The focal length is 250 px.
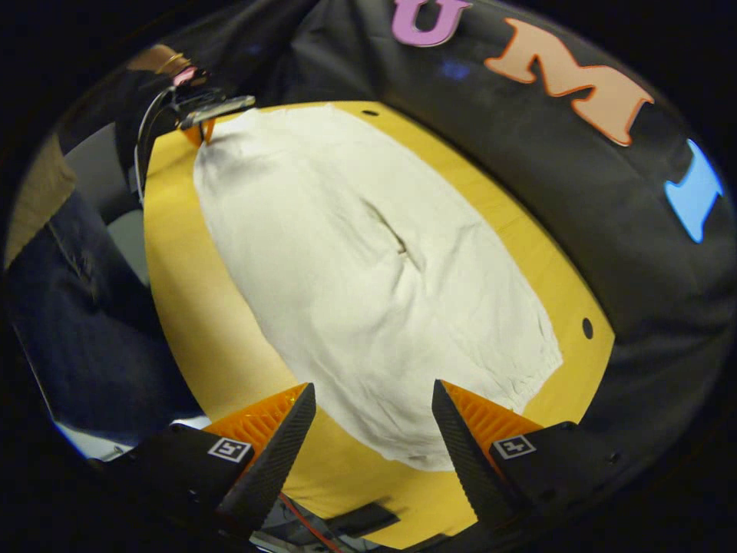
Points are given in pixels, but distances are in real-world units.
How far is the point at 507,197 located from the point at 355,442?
601 millimetres

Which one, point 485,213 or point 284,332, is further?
point 485,213

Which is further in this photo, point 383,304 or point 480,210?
point 480,210

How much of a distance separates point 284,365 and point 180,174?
46.4cm

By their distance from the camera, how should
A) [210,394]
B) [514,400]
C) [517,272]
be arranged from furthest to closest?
[517,272] > [514,400] > [210,394]

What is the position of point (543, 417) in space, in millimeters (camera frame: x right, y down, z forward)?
(248, 225, 230)

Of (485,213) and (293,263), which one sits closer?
(293,263)

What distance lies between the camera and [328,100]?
73.2 cm

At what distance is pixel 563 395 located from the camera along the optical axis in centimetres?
25.1

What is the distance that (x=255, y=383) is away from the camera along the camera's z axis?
0.203 meters

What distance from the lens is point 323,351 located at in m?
0.233

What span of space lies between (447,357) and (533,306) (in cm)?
19.3

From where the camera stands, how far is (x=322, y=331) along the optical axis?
24.4 centimetres

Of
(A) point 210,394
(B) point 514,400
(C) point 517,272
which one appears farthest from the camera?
(C) point 517,272

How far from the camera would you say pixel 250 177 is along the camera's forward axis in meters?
0.355

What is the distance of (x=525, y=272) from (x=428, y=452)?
1.134ft

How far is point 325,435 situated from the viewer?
18.9 cm

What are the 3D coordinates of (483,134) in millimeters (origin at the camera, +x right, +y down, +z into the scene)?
(321, -458, 538)

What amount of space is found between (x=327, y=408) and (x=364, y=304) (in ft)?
0.431

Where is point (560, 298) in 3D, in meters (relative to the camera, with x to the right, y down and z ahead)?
(0.351, 0.043, 0.352)

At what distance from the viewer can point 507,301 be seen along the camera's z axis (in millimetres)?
321

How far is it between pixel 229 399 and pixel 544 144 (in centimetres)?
81.0

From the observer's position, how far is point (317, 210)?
0.333 metres
